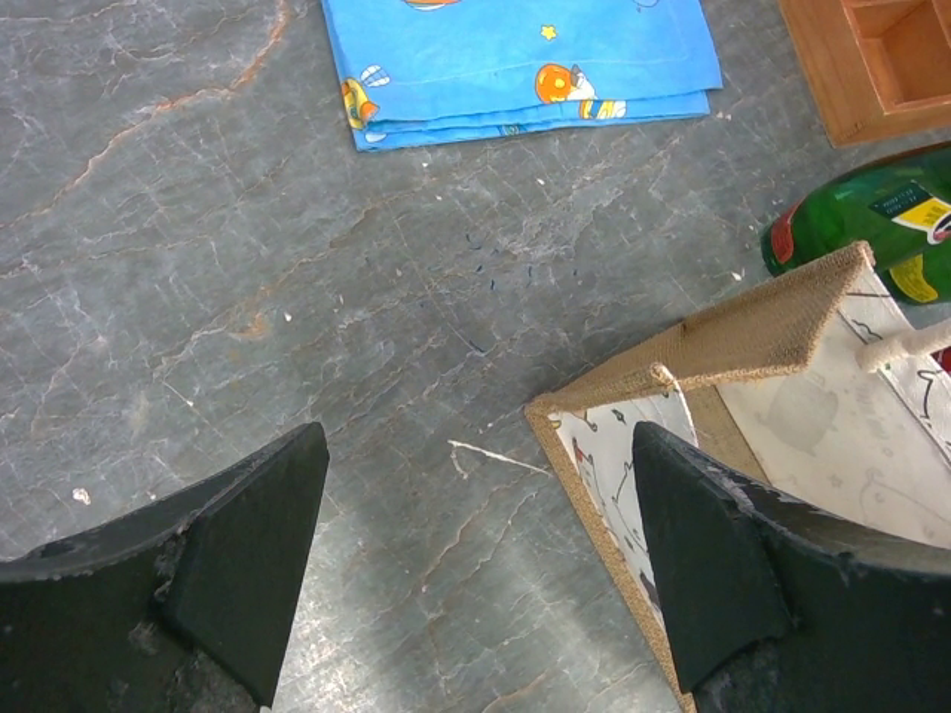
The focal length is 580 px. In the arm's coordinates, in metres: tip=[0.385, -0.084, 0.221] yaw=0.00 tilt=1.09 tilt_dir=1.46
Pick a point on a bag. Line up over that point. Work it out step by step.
Bag: at (870, 407)
Going straight down, the gripper lands at: (409, 456)
Error right in the picture ≈ 0.223 m
Error up in the picture ≈ 0.020 m
Picture right, in the arm's axes = (cos(yaw), sin(yaw)) = (cos(0.00), sin(0.00)) = (1.000, 0.000)
Picture up, in the arm's axes = (-sin(yaw), cos(yaw)) = (0.000, 1.000)
Move = error right × picture right + error up × picture up = 0.223 × (1.000, 0.000) + 0.020 × (0.000, 1.000) = (0.223, 0.020) m
Target = tip + move = (0.385, -0.084) + (0.223, 0.020) = (0.608, -0.064) m
Distance to move = √(0.223² + 0.020²) = 0.224 m
Lined up already (within 0.02 m)? 0.224 ≥ 0.02, so no
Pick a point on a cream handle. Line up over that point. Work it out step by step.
Cream handle: at (896, 349)
Going straight down, the gripper lands at: (409, 456)
Error right in the picture ≈ 0.202 m
Error up in the picture ≈ 0.041 m
Picture right, in the arm's axes = (cos(yaw), sin(yaw)) = (cos(0.00), sin(0.00)) = (1.000, 0.000)
Picture up, in the arm's axes = (-sin(yaw), cos(yaw)) = (0.000, 1.000)
Move = error right × picture right + error up × picture up = 0.202 × (1.000, 0.000) + 0.041 × (0.000, 1.000) = (0.202, 0.041) m
Target = tip + move = (0.385, -0.084) + (0.202, 0.041) = (0.587, -0.043) m
Distance to move = √(0.202² + 0.041²) = 0.206 m
Lined up already (within 0.02 m)? 0.206 ≥ 0.02, so no
